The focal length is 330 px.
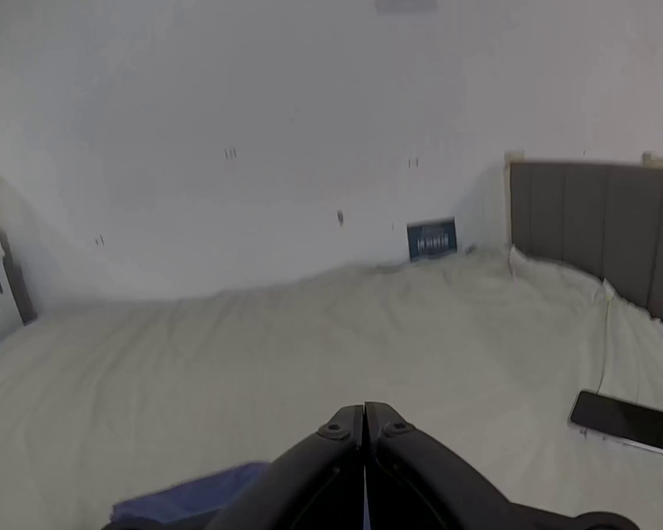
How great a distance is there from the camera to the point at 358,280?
0.99 m

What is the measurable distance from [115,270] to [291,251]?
29.51 inches

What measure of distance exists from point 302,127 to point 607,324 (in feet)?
3.32

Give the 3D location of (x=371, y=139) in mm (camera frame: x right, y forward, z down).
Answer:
(128, 1048, -421)

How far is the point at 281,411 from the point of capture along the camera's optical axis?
47.6 centimetres

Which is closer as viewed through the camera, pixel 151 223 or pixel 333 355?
pixel 333 355

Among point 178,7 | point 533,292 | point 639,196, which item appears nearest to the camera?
point 639,196

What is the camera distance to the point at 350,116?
3.376 feet

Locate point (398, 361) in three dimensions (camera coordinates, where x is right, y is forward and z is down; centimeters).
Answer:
(11.2, 54.3, 16.5)

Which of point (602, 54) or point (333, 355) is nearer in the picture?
point (333, 355)

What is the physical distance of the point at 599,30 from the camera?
84.8 cm

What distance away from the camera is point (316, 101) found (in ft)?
3.34

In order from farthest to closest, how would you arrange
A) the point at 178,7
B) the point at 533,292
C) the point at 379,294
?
the point at 178,7
the point at 379,294
the point at 533,292

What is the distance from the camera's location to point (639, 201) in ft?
1.37

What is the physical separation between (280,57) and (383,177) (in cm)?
55.1

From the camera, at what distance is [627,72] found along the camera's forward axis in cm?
88.4

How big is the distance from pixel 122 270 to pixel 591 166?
1573 mm

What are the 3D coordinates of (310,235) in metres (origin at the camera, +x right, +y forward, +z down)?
(-0.073, 1.138, -0.100)

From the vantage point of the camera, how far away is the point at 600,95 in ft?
3.08

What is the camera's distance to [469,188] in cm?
108.3

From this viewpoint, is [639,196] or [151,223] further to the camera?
[151,223]

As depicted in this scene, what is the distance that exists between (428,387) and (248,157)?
3.031 feet

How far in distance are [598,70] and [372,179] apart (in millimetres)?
1103
